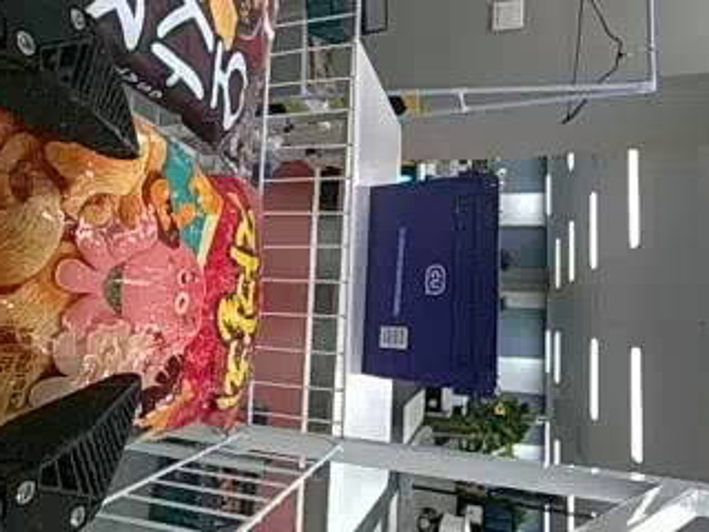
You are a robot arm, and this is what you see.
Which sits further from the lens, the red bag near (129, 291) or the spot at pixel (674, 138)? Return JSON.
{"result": "spot at pixel (674, 138)"}
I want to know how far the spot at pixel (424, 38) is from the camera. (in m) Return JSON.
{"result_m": 2.153}
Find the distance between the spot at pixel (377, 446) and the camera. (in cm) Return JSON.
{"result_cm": 34.3}
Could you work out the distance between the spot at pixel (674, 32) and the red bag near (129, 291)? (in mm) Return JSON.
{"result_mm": 2277}
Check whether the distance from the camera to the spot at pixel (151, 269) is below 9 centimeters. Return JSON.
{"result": false}
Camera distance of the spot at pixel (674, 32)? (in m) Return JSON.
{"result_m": 1.854}
